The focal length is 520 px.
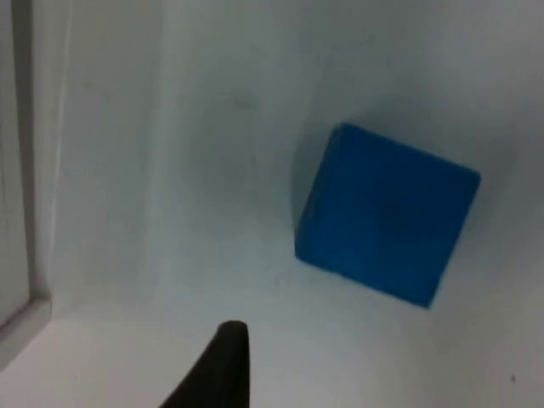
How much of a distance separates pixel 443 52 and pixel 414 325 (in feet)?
0.393

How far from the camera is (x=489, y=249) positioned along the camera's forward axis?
22.9 cm

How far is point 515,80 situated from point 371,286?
0.375 feet

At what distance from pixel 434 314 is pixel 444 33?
122mm

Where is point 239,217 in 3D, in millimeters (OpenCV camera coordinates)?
(-14, -1, 231)

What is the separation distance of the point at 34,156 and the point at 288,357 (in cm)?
14.5

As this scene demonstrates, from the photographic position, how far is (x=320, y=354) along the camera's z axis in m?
0.236

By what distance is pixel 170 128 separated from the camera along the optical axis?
0.228 m

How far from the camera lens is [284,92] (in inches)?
8.87

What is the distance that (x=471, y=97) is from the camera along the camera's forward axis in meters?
0.223

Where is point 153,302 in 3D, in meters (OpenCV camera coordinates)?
(-0.053, 0.038, 0.236)

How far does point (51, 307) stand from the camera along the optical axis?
238 millimetres

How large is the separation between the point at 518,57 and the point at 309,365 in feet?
0.529

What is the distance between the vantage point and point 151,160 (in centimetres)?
23.0

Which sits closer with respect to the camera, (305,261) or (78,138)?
(305,261)

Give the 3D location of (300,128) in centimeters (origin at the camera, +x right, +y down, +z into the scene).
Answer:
(1.3, -3.9, 22.7)

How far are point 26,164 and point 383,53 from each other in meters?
0.163

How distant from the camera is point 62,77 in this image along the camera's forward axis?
0.748ft

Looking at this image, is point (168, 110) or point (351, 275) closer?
point (351, 275)

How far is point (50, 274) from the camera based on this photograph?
0.236 meters

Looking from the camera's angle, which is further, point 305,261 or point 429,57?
point 429,57
